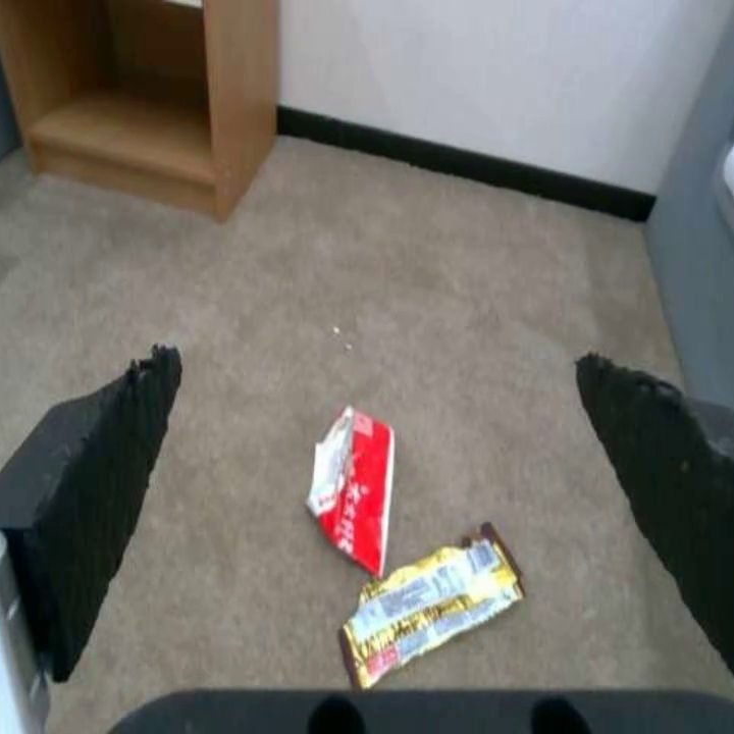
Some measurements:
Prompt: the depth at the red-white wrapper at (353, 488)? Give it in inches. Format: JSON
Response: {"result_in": 23.0}

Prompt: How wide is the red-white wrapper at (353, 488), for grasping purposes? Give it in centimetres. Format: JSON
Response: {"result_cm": 9.4}

